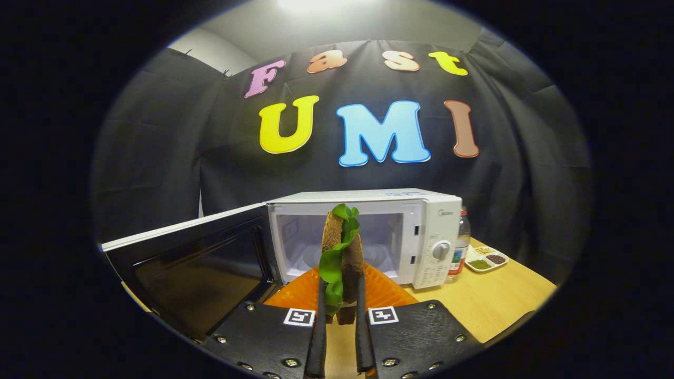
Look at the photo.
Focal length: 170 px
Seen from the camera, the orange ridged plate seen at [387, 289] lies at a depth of 3.5 in.
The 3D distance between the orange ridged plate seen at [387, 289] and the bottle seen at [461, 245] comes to 11.8 in.
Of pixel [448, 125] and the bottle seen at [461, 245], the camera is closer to the bottle seen at [461, 245].
